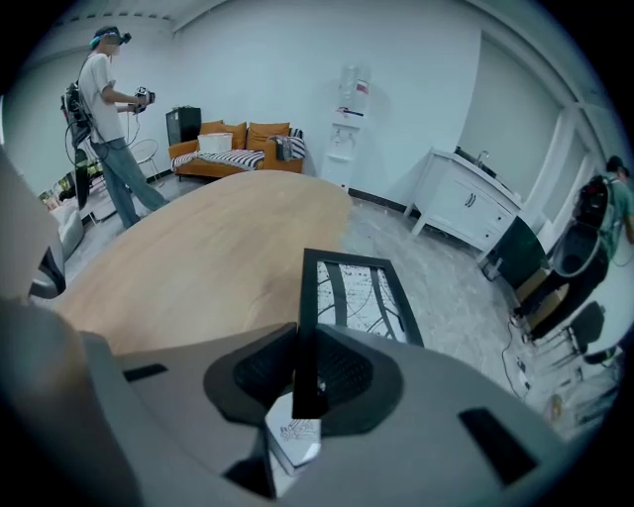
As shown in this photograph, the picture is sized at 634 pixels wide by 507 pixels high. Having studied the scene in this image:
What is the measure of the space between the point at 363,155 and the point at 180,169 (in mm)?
2203

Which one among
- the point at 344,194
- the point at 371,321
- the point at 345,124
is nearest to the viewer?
the point at 371,321

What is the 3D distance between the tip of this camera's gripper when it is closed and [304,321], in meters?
0.010

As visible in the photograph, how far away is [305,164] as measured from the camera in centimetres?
157.3

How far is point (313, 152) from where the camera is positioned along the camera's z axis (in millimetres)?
1453

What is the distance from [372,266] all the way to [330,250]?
0.139 meters

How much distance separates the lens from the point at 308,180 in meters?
0.557

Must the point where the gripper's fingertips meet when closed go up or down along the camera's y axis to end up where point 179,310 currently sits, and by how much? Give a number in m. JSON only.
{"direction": "down", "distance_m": 0.026}

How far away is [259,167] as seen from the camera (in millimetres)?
1124

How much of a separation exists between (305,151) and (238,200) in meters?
1.469

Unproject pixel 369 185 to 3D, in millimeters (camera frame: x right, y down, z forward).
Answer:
(658, -734, 1501)

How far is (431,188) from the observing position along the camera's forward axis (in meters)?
1.033

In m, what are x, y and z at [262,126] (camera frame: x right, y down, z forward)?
(-0.504, -1.331, 1.264)

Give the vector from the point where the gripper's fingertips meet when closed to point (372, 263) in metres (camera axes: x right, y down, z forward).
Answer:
(0.073, -0.041, 0.044)

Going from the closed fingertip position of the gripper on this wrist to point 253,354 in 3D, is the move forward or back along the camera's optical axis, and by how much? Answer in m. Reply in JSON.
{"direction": "back", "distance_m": 0.038}

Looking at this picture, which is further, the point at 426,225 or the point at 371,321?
the point at 426,225

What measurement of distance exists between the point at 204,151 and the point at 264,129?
716mm

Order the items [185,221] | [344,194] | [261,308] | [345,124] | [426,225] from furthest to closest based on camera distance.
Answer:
[426,225] > [345,124] > [344,194] > [185,221] > [261,308]

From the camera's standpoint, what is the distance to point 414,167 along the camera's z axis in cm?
121.0

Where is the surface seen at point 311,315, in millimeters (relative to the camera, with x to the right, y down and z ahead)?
(1, 52, 118)

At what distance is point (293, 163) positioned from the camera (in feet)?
4.427

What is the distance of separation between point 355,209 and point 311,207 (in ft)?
3.774

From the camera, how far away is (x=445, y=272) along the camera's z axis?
0.908 m

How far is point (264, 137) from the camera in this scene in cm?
129.5

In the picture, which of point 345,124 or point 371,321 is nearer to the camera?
point 371,321

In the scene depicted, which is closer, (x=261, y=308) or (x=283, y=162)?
(x=261, y=308)

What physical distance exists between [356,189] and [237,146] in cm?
145.4
